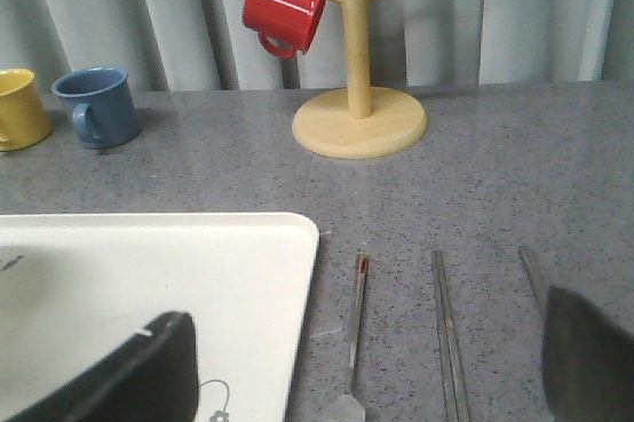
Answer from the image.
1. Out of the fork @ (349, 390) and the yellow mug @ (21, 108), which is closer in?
The fork
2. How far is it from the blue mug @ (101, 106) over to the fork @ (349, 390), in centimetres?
41.1 cm
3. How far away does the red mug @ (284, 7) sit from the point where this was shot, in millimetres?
519 mm
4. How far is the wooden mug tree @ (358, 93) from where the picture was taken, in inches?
23.7 in
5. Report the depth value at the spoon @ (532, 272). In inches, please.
16.6 in
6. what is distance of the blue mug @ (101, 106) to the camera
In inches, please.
23.1 in
